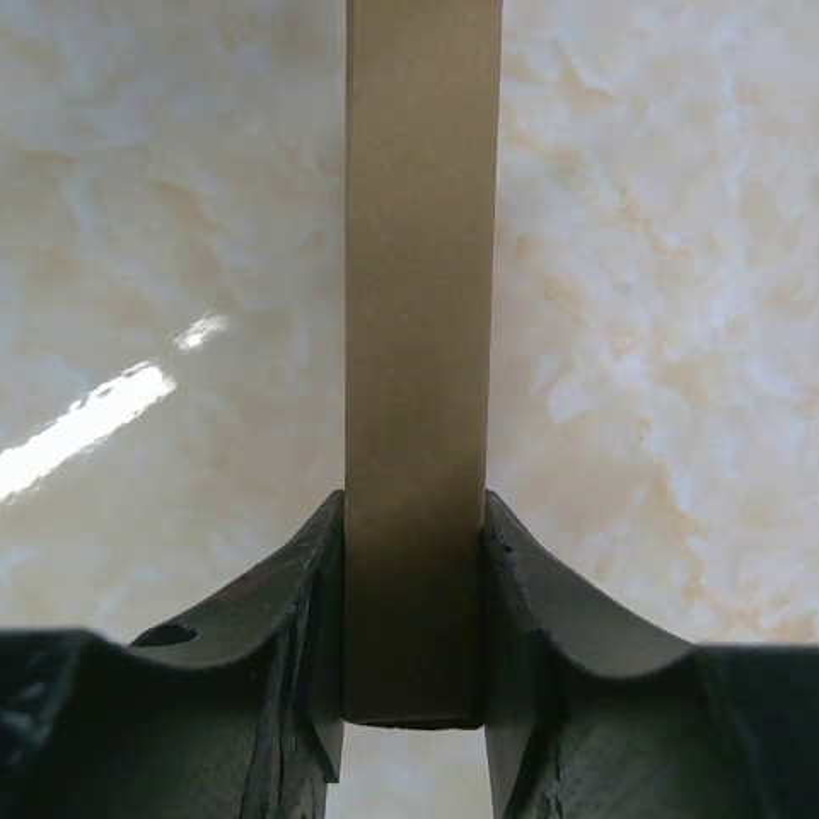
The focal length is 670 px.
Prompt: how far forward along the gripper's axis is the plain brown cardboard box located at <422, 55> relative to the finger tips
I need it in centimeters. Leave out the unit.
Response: 3.2

